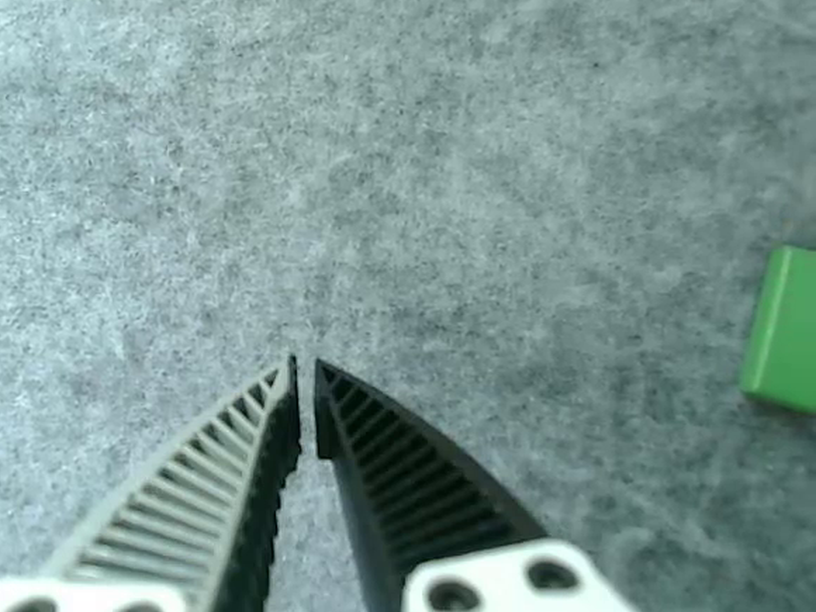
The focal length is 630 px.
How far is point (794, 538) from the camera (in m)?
0.13
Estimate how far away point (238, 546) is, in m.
0.09
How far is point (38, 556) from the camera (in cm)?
15.7
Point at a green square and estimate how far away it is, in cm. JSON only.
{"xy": [784, 328], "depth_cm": 13.4}
